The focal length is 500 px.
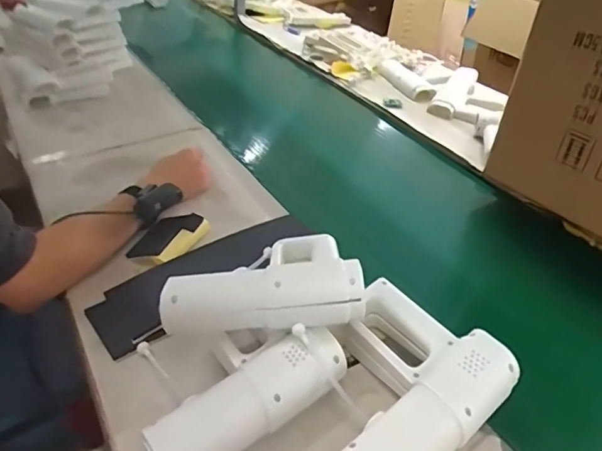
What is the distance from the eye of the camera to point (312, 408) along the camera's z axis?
52.6 cm

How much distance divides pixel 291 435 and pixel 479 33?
1.946 m

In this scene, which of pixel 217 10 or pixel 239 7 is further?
pixel 217 10

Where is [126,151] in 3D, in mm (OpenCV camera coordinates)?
(-336, -144, 969)

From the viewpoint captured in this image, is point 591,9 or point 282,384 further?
point 591,9

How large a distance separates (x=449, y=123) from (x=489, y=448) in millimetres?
839

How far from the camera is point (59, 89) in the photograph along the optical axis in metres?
1.237

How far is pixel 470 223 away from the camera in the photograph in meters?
1.008

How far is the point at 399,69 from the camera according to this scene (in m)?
1.418

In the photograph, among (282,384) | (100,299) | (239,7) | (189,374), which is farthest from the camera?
(239,7)

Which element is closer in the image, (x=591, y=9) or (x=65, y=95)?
(x=591, y=9)

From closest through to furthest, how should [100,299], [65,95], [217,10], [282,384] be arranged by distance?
[282,384] < [100,299] < [65,95] < [217,10]

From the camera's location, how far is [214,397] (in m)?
0.481

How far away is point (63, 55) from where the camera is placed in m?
1.447

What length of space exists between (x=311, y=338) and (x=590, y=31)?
58.2 cm

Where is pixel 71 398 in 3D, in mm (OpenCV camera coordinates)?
(-362, 273, 794)

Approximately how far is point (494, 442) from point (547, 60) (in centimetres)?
56.1

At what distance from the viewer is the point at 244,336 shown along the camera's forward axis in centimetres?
60.5

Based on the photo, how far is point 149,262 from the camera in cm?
69.1

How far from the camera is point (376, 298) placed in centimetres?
59.9

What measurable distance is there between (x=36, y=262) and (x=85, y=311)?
85 mm

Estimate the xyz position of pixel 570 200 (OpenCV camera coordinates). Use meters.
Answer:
(0.417, -0.039, 0.777)

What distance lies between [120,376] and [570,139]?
2.295 ft
